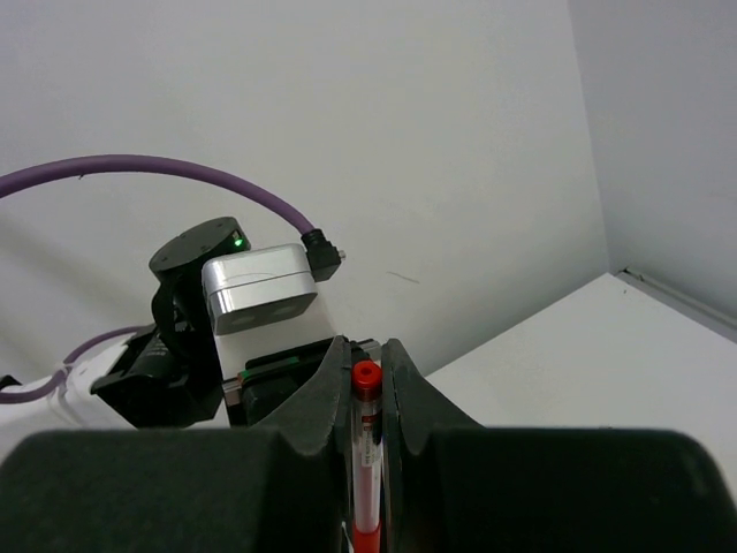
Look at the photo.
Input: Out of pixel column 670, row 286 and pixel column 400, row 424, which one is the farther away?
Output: Pixel column 670, row 286 lies farther out.
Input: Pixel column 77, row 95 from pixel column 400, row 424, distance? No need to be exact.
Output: ~0.69 meters
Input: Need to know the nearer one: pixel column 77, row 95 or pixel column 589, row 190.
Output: Pretty sure it's pixel column 77, row 95.
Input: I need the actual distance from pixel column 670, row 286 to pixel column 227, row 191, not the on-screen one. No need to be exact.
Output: That's roughly 0.80 meters.
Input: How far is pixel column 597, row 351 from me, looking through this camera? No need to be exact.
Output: 0.75 meters or so.
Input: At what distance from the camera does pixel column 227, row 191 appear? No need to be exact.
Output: I'd estimate 0.68 meters.
